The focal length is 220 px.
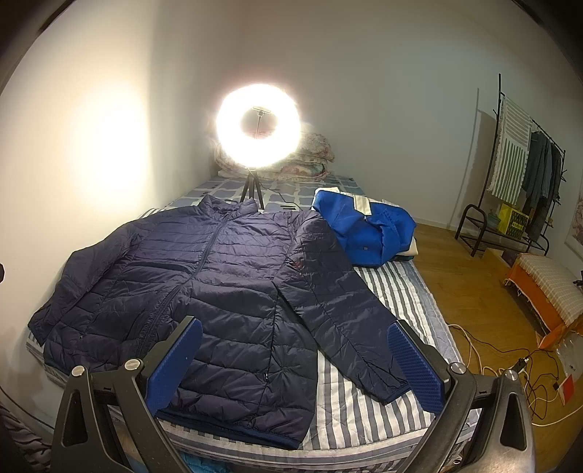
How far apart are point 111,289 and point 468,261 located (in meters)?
2.109

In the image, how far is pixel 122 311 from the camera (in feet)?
0.986

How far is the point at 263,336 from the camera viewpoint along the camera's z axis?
1.131 feet

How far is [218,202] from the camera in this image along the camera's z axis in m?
0.777

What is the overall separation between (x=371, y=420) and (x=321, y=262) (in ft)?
1.133

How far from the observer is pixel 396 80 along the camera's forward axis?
129.1 centimetres

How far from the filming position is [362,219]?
0.614 meters

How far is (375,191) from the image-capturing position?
71.29 inches

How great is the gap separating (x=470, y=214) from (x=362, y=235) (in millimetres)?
1996

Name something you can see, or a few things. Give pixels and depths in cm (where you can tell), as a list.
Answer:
- clothes rack [499,104]
- bright blue jacket [364,229]: 59.3 cm
- navy quilted puffer jacket [219,287]: 40.1 cm
- striped bed [397,291]: 49.3 cm
- orange stool [543,287]
- tripod [258,127]: 71.9 cm

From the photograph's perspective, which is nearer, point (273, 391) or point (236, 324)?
point (273, 391)

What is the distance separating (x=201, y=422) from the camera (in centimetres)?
20.6

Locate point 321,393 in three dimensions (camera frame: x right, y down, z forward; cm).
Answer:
(4.0, 20.6, 27.7)

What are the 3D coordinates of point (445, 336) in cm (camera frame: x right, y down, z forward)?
(32.7, 18.4, 37.9)

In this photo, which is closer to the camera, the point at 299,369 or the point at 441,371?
the point at 441,371

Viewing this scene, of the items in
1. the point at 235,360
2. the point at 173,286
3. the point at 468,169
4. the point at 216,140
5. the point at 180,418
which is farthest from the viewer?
the point at 468,169

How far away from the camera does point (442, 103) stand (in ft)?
4.362

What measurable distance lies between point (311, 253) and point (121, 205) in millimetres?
680
